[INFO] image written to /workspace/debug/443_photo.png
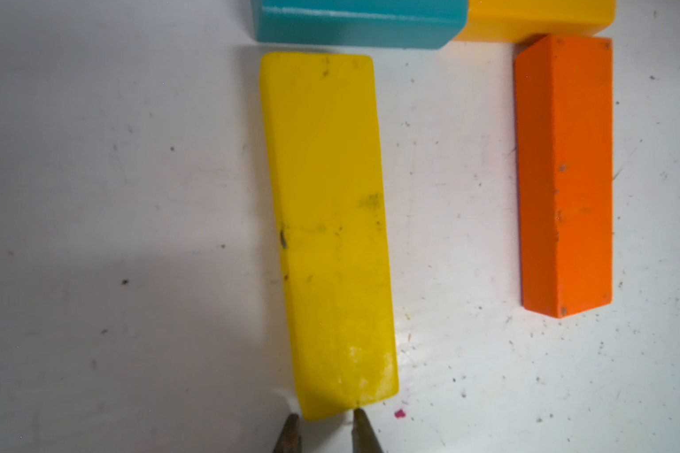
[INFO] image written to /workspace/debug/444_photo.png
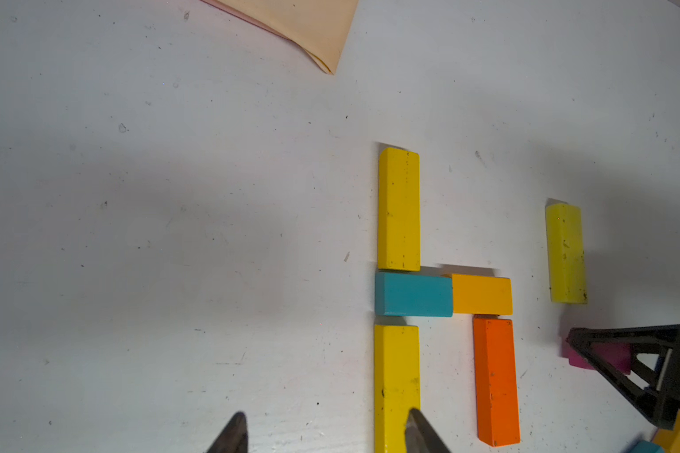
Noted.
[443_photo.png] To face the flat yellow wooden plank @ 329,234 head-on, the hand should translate 1 millimetre right and 57 millimetres up.
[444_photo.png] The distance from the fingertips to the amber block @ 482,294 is 197 millimetres.
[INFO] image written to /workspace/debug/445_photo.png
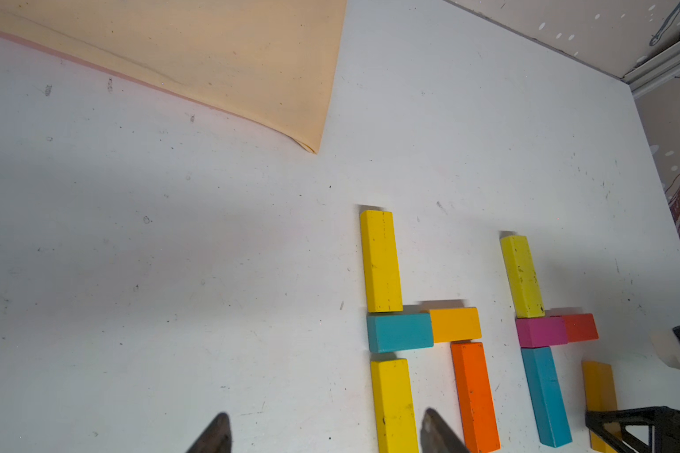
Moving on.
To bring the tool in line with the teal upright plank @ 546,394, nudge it right.
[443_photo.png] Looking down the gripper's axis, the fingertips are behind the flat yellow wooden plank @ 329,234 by 11 millimetres.
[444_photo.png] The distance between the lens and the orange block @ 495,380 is 235 millimetres.
